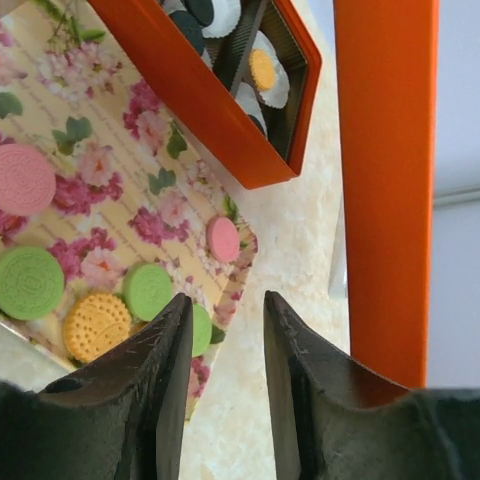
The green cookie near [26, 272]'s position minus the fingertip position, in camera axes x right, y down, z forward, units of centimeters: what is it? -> (-12.4, -0.3, 10.8)
